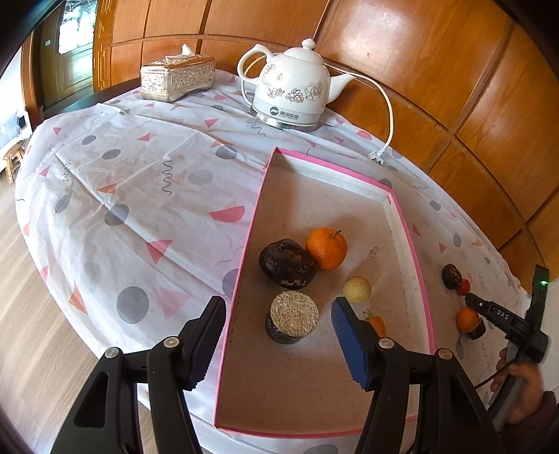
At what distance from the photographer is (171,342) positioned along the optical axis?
0.07 m

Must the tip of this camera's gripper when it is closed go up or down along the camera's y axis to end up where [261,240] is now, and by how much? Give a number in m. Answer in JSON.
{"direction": "up", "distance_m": 0.038}

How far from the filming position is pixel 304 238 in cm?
22.0

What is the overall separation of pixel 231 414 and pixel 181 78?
1.872 ft

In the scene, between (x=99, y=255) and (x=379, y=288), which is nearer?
(x=99, y=255)

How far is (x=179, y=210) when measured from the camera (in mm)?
202

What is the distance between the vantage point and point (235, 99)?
0.42m

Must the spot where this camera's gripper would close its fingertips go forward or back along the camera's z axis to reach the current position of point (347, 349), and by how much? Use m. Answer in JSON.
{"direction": "back", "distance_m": 0.047}

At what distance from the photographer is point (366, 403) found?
134 millimetres

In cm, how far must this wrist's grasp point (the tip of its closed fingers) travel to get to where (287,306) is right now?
1.9

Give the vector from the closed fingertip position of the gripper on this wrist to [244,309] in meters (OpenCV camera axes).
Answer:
(-0.026, 0.017, 0.031)

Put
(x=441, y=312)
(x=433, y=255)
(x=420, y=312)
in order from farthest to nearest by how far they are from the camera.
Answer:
(x=433, y=255) > (x=441, y=312) > (x=420, y=312)

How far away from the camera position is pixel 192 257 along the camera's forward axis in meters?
0.18

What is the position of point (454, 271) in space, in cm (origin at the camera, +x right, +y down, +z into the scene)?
(28.0, 4.5, 25.3)

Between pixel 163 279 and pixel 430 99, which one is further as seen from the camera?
pixel 430 99

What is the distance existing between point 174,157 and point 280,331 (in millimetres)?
254

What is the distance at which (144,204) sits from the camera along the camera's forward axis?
194 mm

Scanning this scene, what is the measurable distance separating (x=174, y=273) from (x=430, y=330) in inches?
9.60

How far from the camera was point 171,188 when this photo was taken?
218mm

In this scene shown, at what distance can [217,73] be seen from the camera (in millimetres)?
467

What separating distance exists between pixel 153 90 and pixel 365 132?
0.51m

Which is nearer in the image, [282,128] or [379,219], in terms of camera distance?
[379,219]

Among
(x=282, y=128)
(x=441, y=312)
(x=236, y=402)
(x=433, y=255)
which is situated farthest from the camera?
(x=282, y=128)

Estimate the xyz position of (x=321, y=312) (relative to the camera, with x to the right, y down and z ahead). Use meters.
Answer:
(0.038, 0.060, 0.176)

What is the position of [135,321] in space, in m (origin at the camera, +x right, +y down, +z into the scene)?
(-0.110, 0.061, 0.132)

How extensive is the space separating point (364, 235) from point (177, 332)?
0.23 meters

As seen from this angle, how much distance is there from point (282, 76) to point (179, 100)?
249mm
